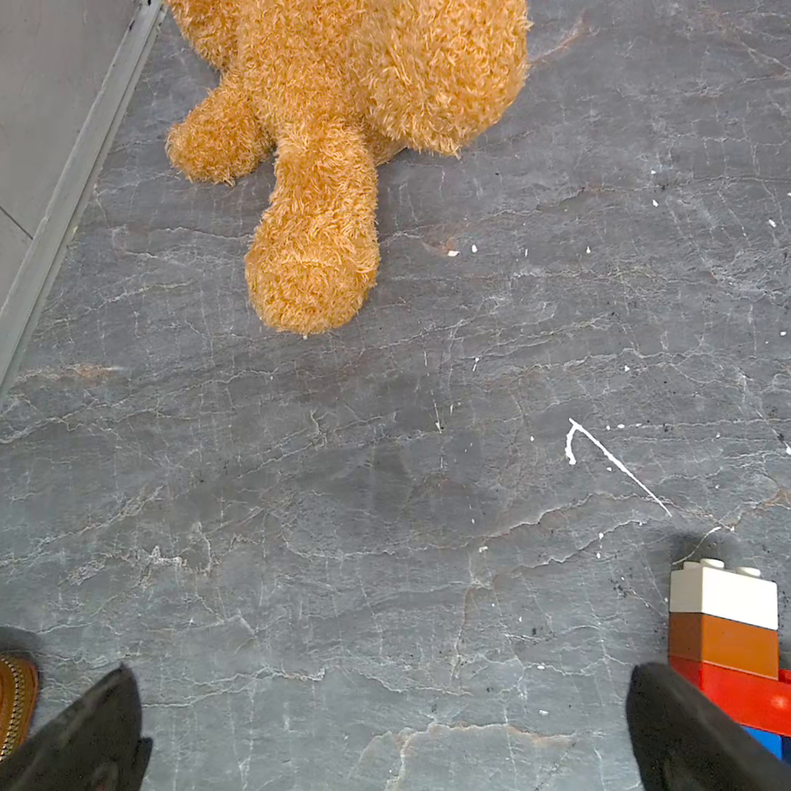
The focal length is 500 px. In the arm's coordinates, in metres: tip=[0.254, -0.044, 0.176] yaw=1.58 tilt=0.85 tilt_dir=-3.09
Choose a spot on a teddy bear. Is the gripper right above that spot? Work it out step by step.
Teddy bear: pixel (413, 72)
Going straight down, the gripper lands at: (407, 664)
Gap right in the image ≈ 0.009 m
Gap up in the image ≈ 0.213 m
Image right, in the arm's axes = (cos(yaw), sin(yaw)) = (cos(1.58), sin(1.58)) = (-0.009, 1.000)
Image up, in the arm's axes = (-sin(yaw), cos(yaw)) = (-1.000, -0.009)
Move = gap right · image right + gap up · image up = 0.009 · (-0.009, 1.000) + 0.213 · (-1.000, -0.009) = (-0.213, 0.007) m
Goal = tip + move = (0.254, -0.044) + (-0.213, 0.007) = (0.041, -0.037) m
Length of the move = √((-0.213)² + 0.007²) = 0.213 m
Lined up (within 0.02 m)? 0.213 ≥ 0.02, so no
